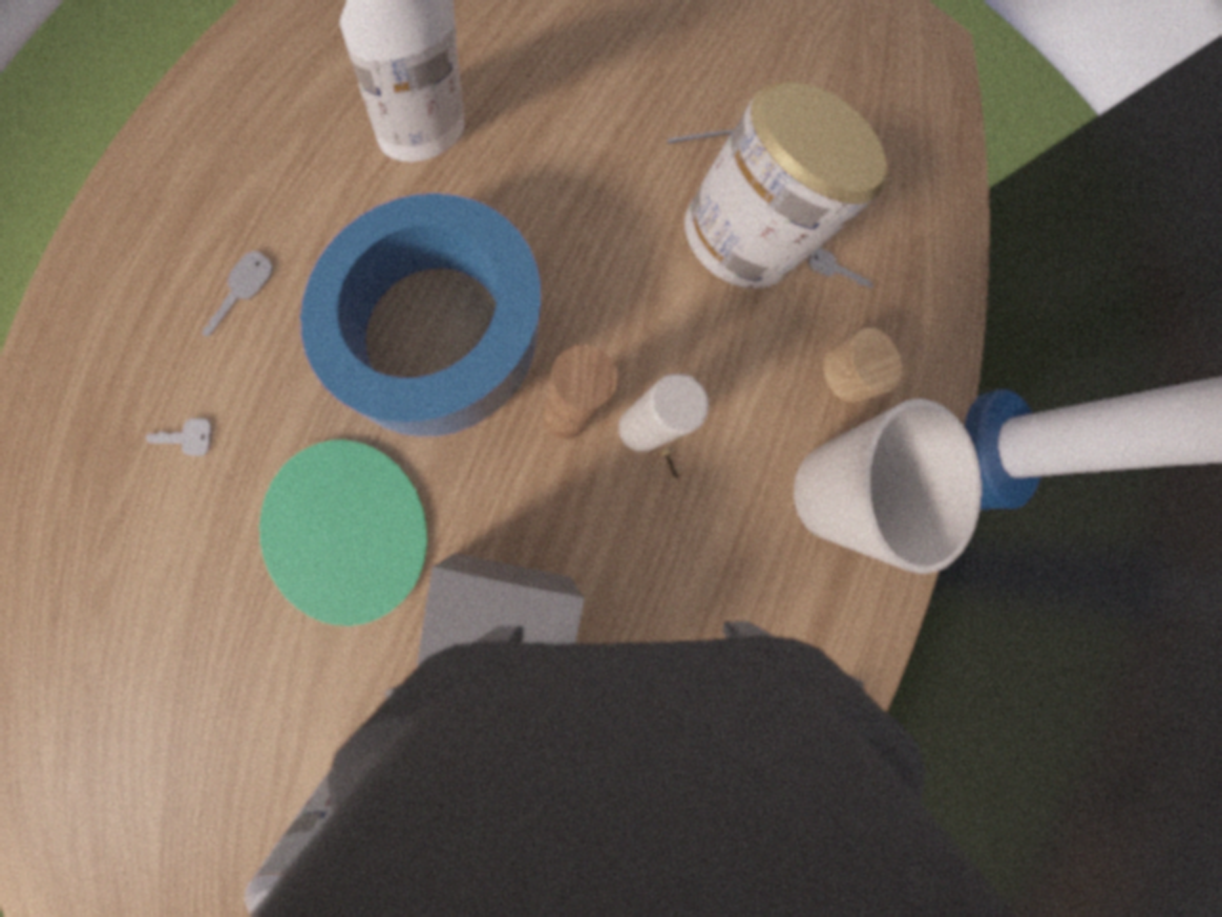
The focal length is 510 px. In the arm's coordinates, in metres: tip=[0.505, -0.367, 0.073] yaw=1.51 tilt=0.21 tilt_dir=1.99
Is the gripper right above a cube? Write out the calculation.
Cube: at (497, 602)
Spot straight below the gripper: (582, 579)
Error right in the image: about -0.041 m
Error up in the image: about 0.001 m
Image right, in the arm's axes = (cos(yaw), sin(yaw)) = (cos(1.51), sin(1.51)) = (0.061, 0.998)
Image up, in the arm's axes = (-sin(yaw), cos(yaw)) = (-0.998, 0.061)
Move = error right * image right + error up * image up = -0.041 * (0.061, 0.998) + 0.001 * (-0.998, 0.061) = (-0.003, -0.041) m
Target = tip + move = (0.505, -0.367) + (-0.003, -0.041) = (0.502, -0.408) m
Distance to move = sqrt((-0.003)^2 + (-0.041)^2) = 0.041 m
Lined up (within 0.02 m)? 0.041 >= 0.02, so no
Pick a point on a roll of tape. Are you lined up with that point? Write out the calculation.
Roll of tape: at (401, 255)
Spot straight below the gripper: (582, 579)
Error right in the image: about -0.095 m
Error up in the image: about 0.166 m
Image right, in the arm's axes = (cos(yaw), sin(yaw)) = (cos(1.51), sin(1.51)) = (0.061, 0.998)
Image up, in the arm's axes = (-sin(yaw), cos(yaw)) = (-0.998, 0.061)
Move = error right * image right + error up * image up = -0.095 * (0.061, 0.998) + 0.166 * (-0.998, 0.061) = (-0.171, -0.085) m
Target = tip + move = (0.505, -0.367) + (-0.171, -0.085) = (0.334, -0.452) m
Distance to move = sqrt((-0.171)^2 + (-0.085)^2) = 0.191 m
Lined up (within 0.02 m)? 0.191 >= 0.02, so no
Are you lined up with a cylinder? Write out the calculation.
Cylinder: at (665, 413)
Spot straight below the gripper: (582, 579)
Error right in the image: about 0.026 m
Error up in the image: about 0.075 m
Image right, in the arm's axes = (cos(yaw), sin(yaw)) = (cos(1.51), sin(1.51)) = (0.061, 0.998)
Image up, in the arm's axes = (-sin(yaw), cos(yaw)) = (-0.998, 0.061)
Move = error right * image right + error up * image up = 0.026 * (0.061, 0.998) + 0.075 * (-0.998, 0.061) = (-0.073, 0.031) m
Target = tip + move = (0.505, -0.367) + (-0.073, 0.031) = (0.432, -0.336) m
Distance to move = sqrt((-0.073)^2 + 0.031^2) = 0.079 m
Lined up (within 0.02 m)? 0.079 >= 0.02, so no
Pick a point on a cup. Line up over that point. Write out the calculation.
Cup: at (904, 488)
Spot straight below the gripper: (582, 579)
Error right in the image: about 0.182 m
Error up in the image: about 0.043 m
Image right, in the arm's axes = (cos(yaw), sin(yaw)) = (cos(1.51), sin(1.51)) = (0.061, 0.998)
Image up, in the arm's axes = (-sin(yaw), cos(yaw)) = (-0.998, 0.061)
Move = error right * image right + error up * image up = 0.182 * (0.061, 0.998) + 0.043 * (-0.998, 0.061) = (-0.032, 0.184) m
Target = tip + move = (0.505, -0.367) + (-0.032, 0.184) = (0.473, -0.183) m
Distance to move = sqrt((-0.032)^2 + 0.184^2) = 0.187 m
Lined up before the move (within 0.02 m)? 0.187 >= 0.02, so no
